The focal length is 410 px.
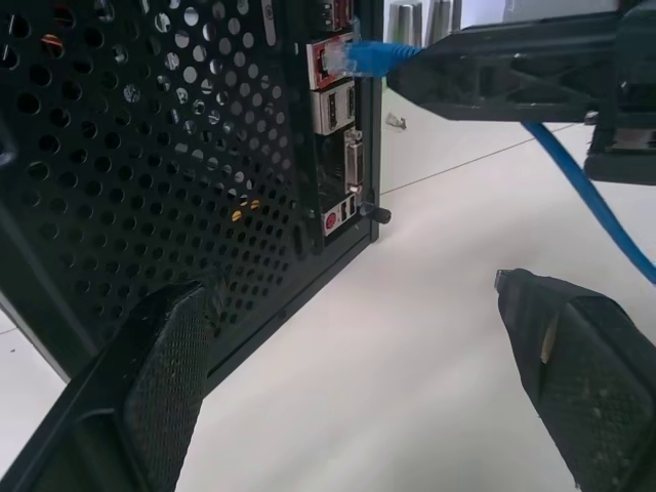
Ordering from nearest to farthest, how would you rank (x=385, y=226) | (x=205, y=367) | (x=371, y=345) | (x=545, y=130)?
1. (x=205, y=367)
2. (x=545, y=130)
3. (x=371, y=345)
4. (x=385, y=226)

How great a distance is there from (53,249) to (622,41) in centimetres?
15.8

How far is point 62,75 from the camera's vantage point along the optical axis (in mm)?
106

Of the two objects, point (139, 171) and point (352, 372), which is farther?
point (352, 372)

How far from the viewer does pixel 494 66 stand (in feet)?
0.370

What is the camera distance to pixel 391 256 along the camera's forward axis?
27.0 cm

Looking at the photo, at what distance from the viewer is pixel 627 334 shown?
64 mm

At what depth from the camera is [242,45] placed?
14.8 centimetres

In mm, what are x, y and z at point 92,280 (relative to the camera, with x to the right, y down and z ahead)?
(-77, 11, 131)

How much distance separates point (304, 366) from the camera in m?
0.206

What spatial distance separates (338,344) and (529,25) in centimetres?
16.2

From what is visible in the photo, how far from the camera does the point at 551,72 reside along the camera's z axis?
0.345ft

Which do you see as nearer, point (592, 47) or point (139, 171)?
point (592, 47)

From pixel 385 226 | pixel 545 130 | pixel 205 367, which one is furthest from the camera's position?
pixel 385 226

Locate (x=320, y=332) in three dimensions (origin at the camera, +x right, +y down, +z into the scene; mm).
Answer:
(-4, 47, 222)

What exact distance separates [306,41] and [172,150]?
2.98 inches

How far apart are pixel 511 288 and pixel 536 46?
65 mm

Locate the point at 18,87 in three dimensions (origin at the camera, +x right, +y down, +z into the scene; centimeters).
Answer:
(-7.6, -3.9, 9.9)

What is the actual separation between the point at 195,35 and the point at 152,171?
0.155 ft

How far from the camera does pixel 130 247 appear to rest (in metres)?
0.139

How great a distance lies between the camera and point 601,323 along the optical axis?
0.066 m

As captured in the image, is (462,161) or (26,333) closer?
(26,333)
